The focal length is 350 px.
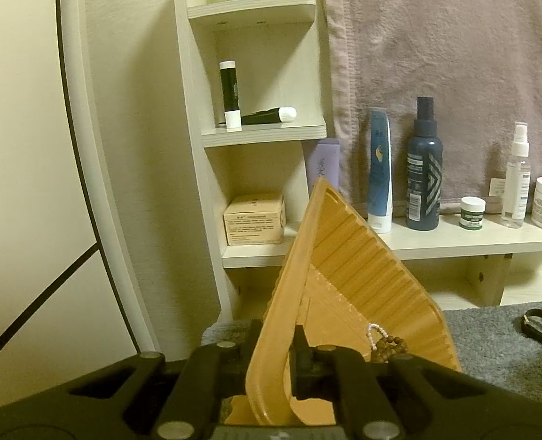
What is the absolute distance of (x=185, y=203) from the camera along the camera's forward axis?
44.3 centimetres

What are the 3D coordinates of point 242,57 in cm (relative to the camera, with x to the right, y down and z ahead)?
(-3.3, -18.7, 36.5)

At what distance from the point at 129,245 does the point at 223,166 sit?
0.187 m

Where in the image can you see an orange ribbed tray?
(359, 286)

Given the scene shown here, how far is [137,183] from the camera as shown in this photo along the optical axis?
43.0 cm

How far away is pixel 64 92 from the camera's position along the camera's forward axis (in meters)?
0.322

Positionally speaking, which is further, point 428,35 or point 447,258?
point 447,258

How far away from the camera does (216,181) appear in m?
0.352

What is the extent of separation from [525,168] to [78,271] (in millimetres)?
544

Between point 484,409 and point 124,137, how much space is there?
1.458ft

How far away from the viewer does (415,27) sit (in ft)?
1.039

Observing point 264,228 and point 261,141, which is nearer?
point 261,141

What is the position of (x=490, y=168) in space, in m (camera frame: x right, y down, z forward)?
(0.263, -0.068, 0.358)

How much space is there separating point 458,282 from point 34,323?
21.05 inches

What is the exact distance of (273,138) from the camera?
0.320 metres

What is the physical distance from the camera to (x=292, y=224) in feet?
1.359

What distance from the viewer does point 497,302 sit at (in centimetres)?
38.0

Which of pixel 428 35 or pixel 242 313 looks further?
pixel 242 313

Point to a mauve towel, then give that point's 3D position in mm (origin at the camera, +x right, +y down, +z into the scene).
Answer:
(467, 65), at (219, -181, 322)
